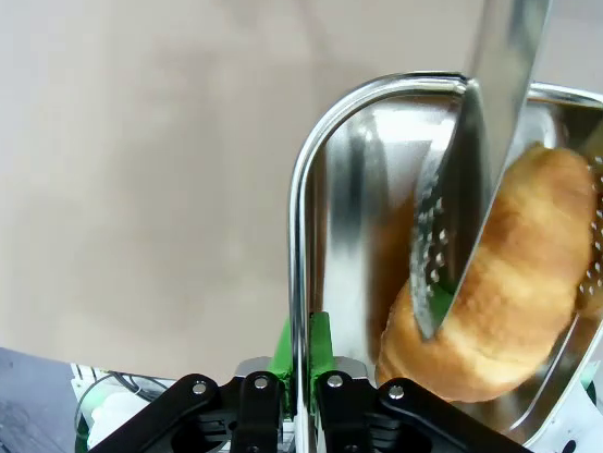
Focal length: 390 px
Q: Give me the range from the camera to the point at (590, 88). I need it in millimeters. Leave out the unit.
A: 333
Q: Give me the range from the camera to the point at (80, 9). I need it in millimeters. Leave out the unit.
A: 285
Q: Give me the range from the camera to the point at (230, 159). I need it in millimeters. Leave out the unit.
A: 342
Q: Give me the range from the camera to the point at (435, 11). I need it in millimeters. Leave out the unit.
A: 306
